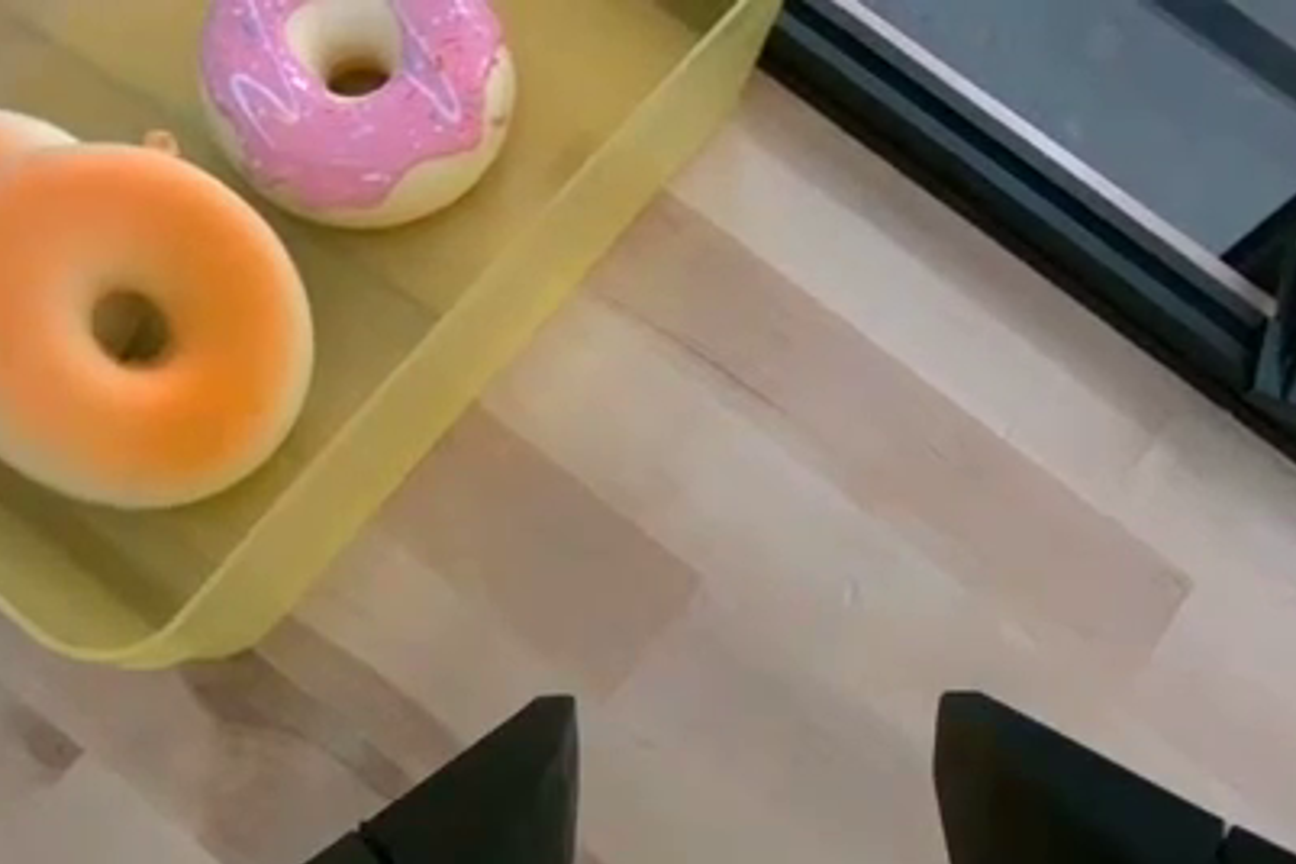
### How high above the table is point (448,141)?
approx. 3 centimeters

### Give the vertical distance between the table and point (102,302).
approx. 5 centimeters

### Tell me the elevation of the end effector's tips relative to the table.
approx. 17 centimeters

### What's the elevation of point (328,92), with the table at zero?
approx. 3 centimeters

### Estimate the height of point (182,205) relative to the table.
approx. 5 centimeters

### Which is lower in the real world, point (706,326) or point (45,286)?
point (706,326)

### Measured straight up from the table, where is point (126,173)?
approx. 6 centimeters

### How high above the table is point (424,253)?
approx. 0 centimeters

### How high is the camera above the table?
approx. 28 centimeters

